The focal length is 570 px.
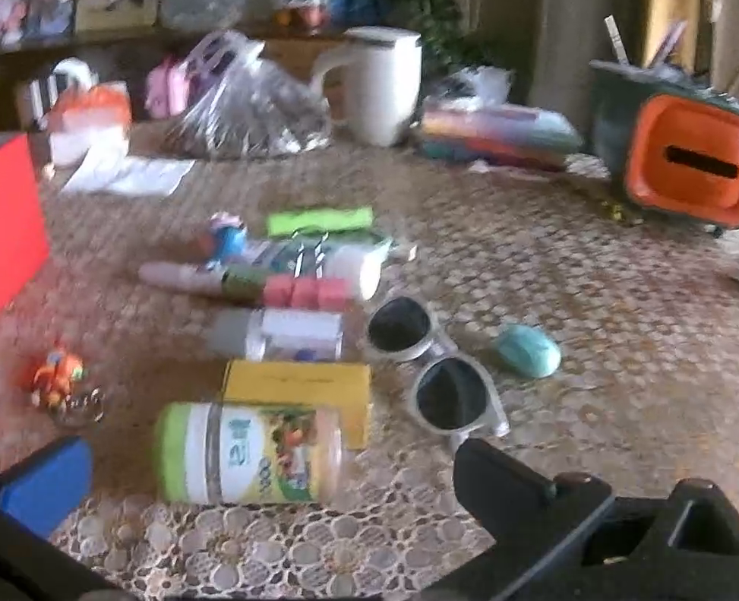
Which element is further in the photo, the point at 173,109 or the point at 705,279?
the point at 173,109

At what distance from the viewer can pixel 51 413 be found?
0.890 feet

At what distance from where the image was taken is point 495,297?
41.1cm

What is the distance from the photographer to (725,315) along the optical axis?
1.394ft

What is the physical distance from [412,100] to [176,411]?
21.07 inches

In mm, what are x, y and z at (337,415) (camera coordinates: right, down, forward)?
(-13, 50, 242)

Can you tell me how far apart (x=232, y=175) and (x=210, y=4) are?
1257 millimetres

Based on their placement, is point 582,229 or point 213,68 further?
point 213,68

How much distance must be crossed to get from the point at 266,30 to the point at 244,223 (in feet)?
4.571

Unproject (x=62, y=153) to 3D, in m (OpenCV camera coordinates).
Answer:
(-0.343, -0.171, 0.561)

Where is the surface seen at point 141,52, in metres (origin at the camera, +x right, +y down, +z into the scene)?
(-0.791, -0.909, 1.788)

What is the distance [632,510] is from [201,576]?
0.610 ft

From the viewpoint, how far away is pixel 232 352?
28.9 centimetres

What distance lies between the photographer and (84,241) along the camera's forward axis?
0.432 metres

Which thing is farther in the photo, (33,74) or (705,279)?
(33,74)

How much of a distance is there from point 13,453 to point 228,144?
439 millimetres

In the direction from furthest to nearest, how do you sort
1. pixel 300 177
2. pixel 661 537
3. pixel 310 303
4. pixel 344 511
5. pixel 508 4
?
pixel 508 4, pixel 300 177, pixel 310 303, pixel 344 511, pixel 661 537

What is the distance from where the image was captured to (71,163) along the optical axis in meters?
0.571

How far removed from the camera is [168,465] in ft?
0.701

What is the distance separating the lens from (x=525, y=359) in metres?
0.330

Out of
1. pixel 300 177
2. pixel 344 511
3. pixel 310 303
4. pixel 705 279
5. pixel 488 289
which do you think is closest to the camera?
pixel 344 511

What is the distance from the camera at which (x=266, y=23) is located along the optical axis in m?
1.668

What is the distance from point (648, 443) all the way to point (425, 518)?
0.487 ft
